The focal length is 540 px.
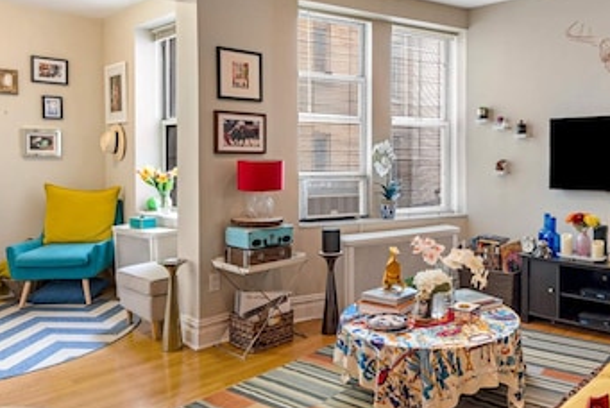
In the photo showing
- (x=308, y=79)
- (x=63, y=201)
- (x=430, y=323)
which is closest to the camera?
(x=430, y=323)

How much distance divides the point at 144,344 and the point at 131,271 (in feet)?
1.73

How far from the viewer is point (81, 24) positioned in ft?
19.4

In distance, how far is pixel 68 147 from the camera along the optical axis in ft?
19.5

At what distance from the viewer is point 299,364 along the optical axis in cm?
351

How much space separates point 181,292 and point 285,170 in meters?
1.12

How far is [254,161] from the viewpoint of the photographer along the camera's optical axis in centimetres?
376

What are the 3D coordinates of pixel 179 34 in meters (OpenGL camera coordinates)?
(-0.83, 1.17, -3.89)

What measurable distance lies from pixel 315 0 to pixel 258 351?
2647mm

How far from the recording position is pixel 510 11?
14.8ft

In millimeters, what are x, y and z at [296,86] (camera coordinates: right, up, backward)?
(-50, 914, -4226)

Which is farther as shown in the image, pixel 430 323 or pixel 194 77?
pixel 194 77

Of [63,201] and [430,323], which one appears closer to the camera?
[430,323]

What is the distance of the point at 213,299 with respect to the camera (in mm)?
3984

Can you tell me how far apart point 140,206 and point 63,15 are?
2.09 metres

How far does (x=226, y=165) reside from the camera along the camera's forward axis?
395 centimetres

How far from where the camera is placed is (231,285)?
160 inches

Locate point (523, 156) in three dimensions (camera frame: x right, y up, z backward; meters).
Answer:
(1.94, 0.42, -4.52)

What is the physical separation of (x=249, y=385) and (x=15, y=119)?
3841mm

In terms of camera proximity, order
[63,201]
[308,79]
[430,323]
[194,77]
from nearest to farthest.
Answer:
[430,323] < [194,77] < [308,79] < [63,201]

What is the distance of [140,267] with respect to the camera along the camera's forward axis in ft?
14.1

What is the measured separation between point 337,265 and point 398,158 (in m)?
1.26

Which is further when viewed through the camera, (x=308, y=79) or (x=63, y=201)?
(x=63, y=201)
